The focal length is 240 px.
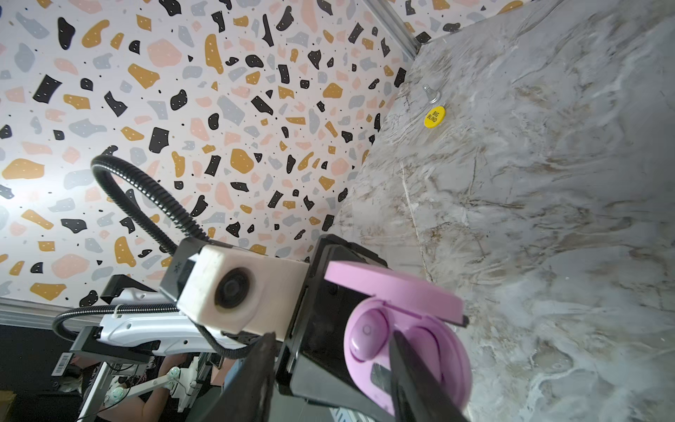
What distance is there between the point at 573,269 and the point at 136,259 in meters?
0.840

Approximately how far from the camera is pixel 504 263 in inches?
13.11

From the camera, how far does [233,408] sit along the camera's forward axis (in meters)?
0.060

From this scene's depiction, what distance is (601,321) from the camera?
0.246 m

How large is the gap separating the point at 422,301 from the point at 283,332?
11.5 cm

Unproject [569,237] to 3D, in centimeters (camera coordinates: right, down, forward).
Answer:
(29.2, 3.3, 29.0)

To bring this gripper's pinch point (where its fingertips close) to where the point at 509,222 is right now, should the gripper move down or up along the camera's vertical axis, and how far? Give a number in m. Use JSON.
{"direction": "up", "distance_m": 0.032}

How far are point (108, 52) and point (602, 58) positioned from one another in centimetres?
86.6

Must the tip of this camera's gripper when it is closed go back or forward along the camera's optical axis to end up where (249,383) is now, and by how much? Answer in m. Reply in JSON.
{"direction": "back", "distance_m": 0.027}

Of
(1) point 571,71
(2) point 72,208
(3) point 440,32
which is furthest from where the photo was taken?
(3) point 440,32

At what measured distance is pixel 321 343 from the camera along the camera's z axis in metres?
0.148

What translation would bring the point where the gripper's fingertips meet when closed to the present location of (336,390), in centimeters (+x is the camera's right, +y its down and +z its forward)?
(0.3, 3.4, 2.3)

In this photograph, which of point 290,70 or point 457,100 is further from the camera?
point 290,70

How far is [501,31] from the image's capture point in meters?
0.490

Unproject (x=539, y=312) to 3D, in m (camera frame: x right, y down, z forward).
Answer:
(0.251, 0.117, 0.286)

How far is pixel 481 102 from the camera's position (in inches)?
18.24

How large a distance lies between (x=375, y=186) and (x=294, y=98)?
0.323 metres

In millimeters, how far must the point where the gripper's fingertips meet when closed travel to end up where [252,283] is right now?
50

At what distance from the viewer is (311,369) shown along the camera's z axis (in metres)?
0.130

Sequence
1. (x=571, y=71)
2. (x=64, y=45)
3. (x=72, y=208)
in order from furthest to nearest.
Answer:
(x=72, y=208), (x=64, y=45), (x=571, y=71)

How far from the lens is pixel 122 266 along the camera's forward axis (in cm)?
58.5

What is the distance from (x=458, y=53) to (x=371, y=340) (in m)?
0.676

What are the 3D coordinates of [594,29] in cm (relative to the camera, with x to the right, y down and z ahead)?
(39.3, -25.3, 35.4)

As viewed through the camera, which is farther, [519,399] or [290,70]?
[290,70]

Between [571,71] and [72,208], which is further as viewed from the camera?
[72,208]

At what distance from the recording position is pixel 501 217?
358 millimetres

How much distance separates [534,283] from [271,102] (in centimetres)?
64.8
